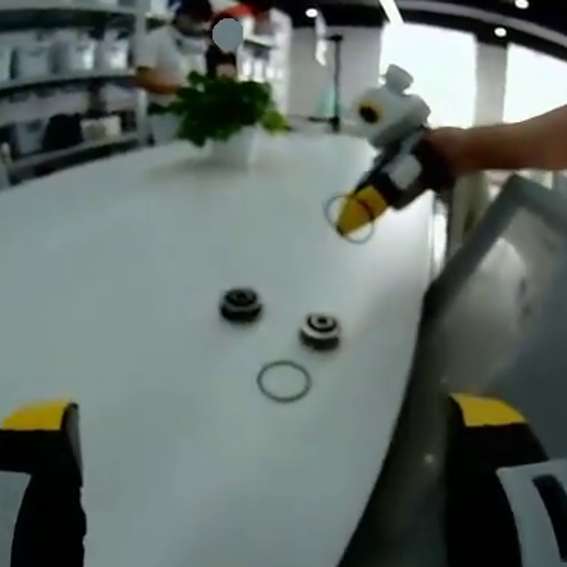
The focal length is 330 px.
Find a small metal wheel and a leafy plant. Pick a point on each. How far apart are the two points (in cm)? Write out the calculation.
Small metal wheel: at (323, 329), depth: about 29.4 cm
Leafy plant: at (213, 107), depth: about 85.8 cm
Difference across the image: about 51.9 cm
Depth difference = 85.8 - 29.4 = 56.4 cm
Distance = sqrt(difference across the image^2 + depth difference^2) = sqrt(51.9^2 + 56.4^2) = 76.6 cm
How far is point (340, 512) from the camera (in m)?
0.152
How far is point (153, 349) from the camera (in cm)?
28.6
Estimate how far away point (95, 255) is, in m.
0.447
